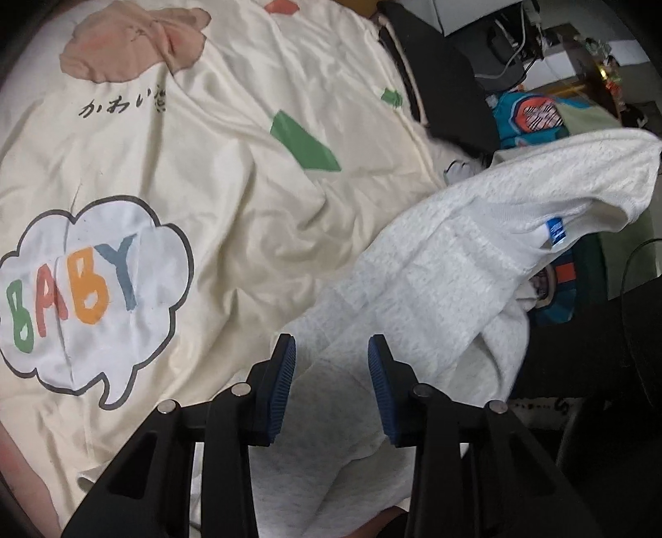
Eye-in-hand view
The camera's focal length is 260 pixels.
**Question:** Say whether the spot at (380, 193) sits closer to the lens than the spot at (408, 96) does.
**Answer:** yes

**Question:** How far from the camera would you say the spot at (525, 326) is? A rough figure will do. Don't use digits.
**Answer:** twenty-two centimetres

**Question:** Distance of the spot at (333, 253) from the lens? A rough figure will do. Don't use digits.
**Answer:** twenty-one centimetres

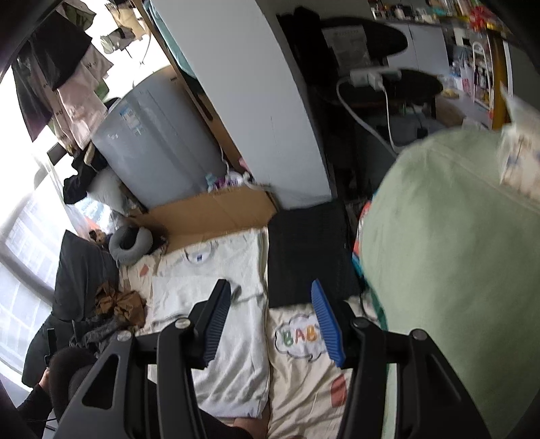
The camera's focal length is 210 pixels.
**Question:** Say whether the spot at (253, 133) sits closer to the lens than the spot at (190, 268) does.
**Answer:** yes

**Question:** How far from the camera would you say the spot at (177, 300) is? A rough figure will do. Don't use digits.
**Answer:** seventy-nine centimetres

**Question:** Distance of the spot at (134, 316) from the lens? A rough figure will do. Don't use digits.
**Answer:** seventy-nine centimetres

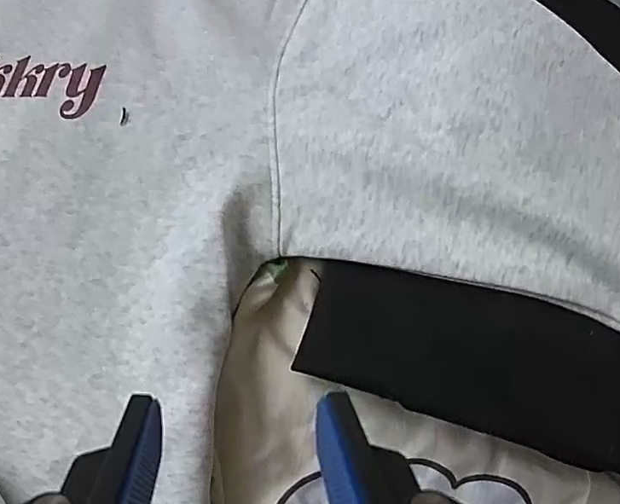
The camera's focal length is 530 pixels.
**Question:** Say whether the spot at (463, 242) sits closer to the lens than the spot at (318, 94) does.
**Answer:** yes

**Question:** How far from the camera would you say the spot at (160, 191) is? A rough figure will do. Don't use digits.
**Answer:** thirty-two centimetres

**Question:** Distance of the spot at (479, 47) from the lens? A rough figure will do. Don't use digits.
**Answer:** thirty centimetres

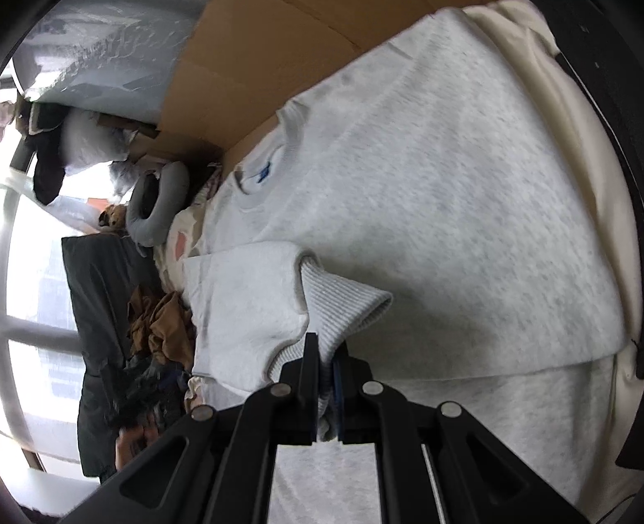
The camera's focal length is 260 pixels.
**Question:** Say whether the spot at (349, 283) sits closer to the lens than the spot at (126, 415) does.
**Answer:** yes

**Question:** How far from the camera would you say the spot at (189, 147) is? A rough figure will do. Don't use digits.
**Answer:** sixty-one centimetres

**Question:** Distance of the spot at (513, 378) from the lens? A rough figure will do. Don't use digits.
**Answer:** nine centimetres

